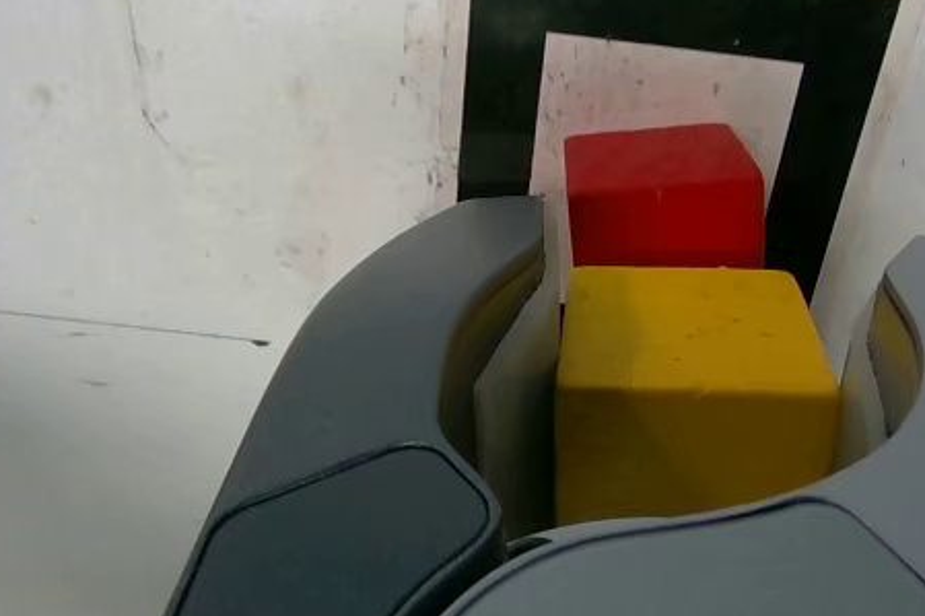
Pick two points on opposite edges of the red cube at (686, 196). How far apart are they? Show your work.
True size ≈ 4.0 cm
Opposite edges: (567, 196), (765, 196)
Apparent size = 765 - 567 = 198 px
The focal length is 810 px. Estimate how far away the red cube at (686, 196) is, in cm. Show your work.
Distance = focal length × true size / apparent size = 810 × 4.0 / 198 = 16.4 cm
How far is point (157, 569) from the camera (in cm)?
26.8
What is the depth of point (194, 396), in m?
0.236
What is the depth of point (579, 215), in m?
0.164
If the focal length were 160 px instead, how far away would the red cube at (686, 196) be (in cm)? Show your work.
Distance = focal length × true size / apparent size = 160 × 4.0 / 198 = 3.2 cm
